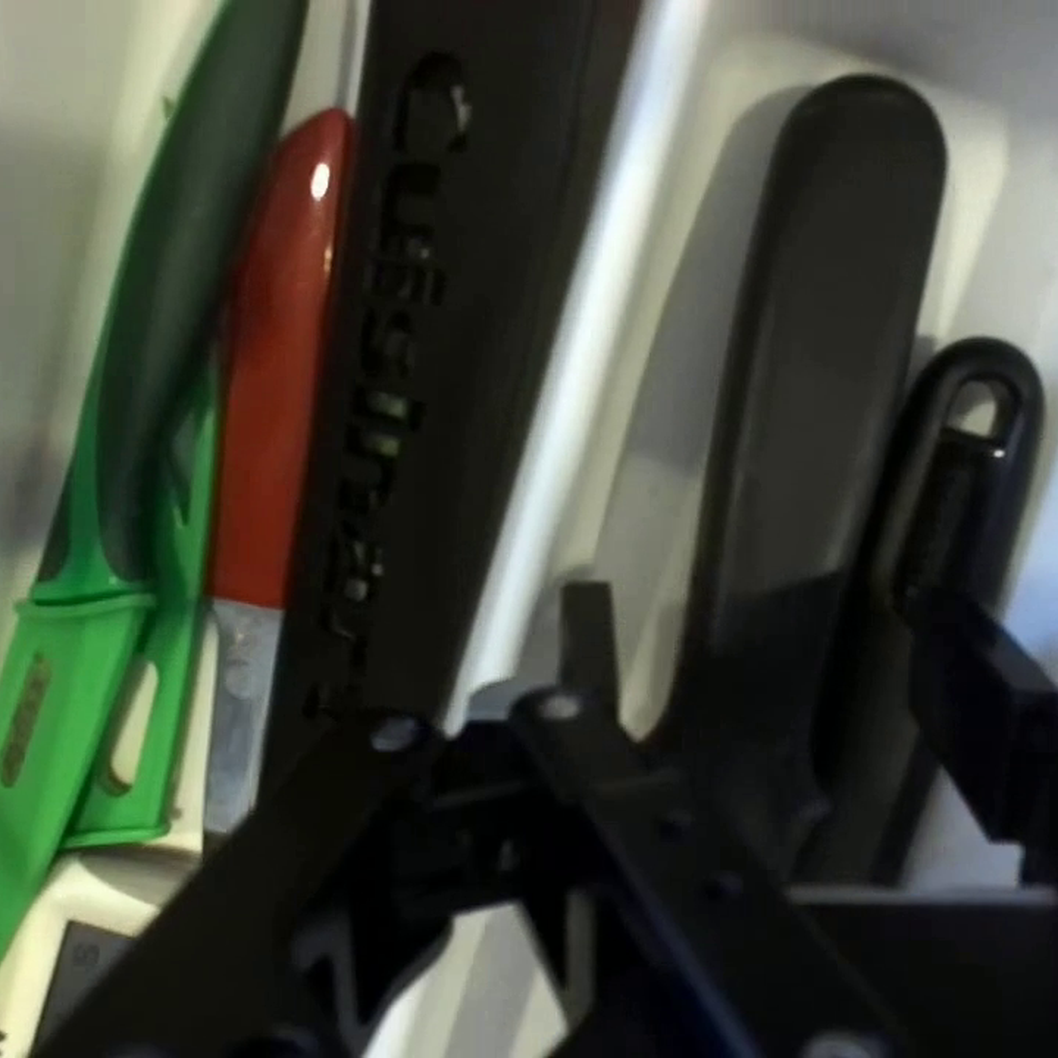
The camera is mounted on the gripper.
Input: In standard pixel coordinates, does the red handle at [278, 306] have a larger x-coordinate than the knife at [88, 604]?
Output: yes
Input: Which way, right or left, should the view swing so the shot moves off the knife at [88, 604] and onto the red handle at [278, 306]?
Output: right
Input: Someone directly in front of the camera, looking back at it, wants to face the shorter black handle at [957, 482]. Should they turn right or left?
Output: left
